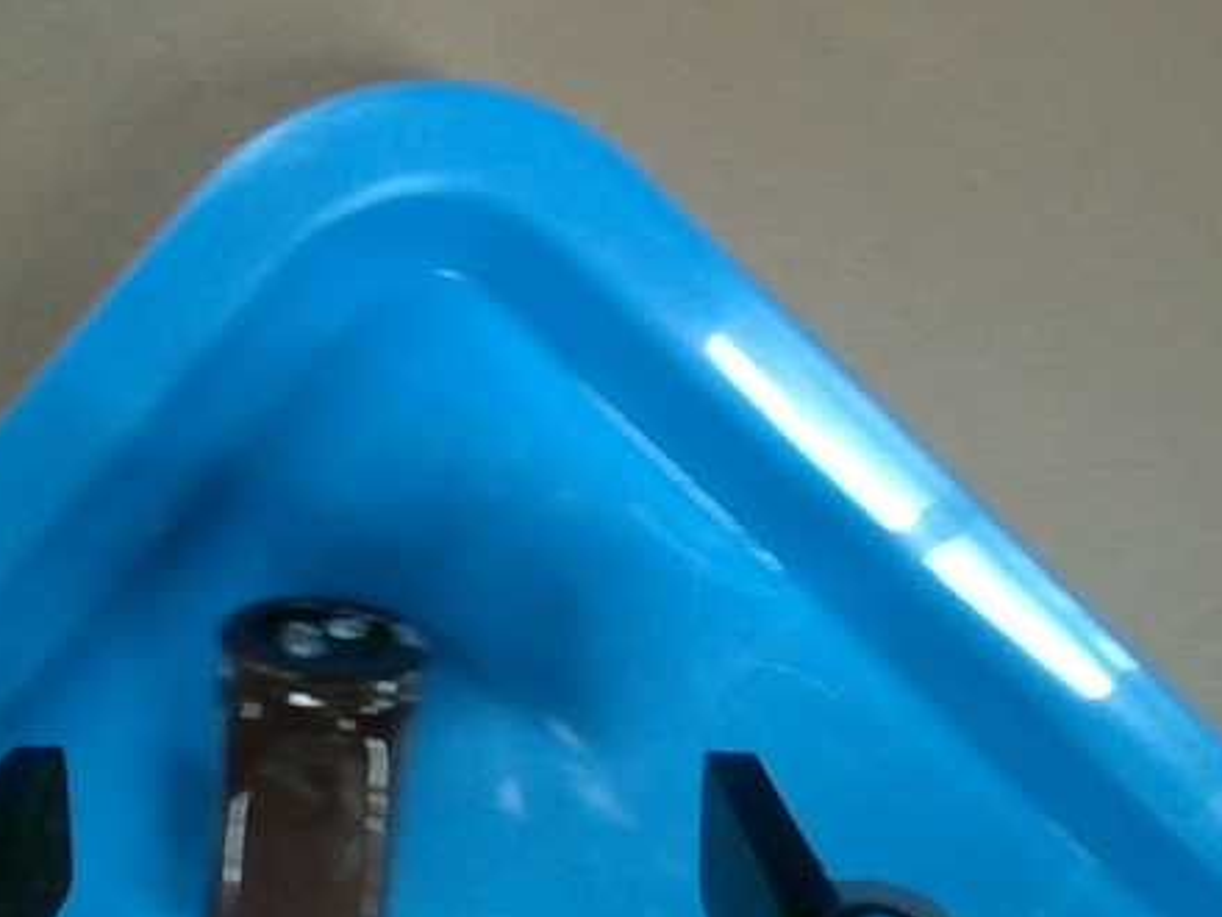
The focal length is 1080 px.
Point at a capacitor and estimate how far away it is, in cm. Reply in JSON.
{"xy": [301, 823], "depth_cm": 14.4}
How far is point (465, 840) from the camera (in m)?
0.175
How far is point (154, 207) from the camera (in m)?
0.159
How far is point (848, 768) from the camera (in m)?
0.175
